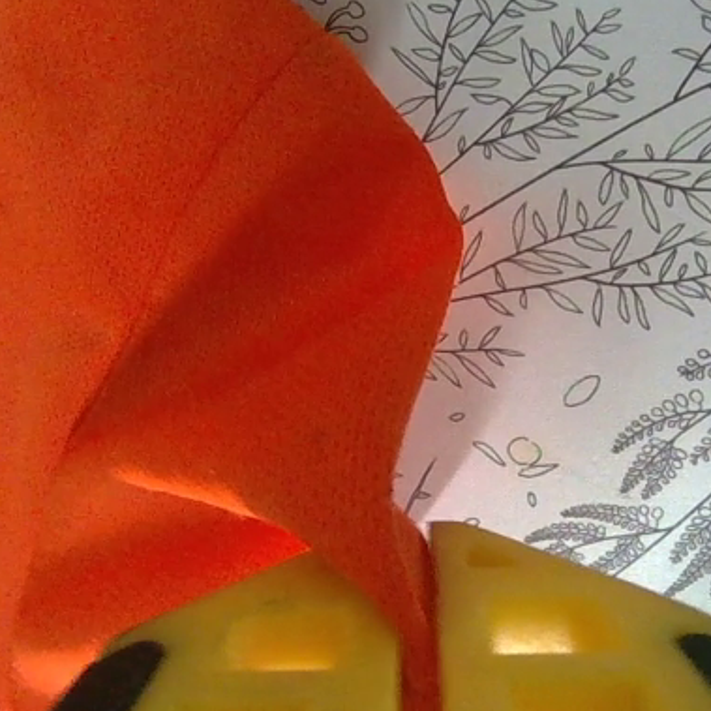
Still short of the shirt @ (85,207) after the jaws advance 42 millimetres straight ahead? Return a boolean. True
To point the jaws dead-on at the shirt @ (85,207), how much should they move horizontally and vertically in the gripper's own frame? Left: 0.064 metres, up: 0.025 metres.
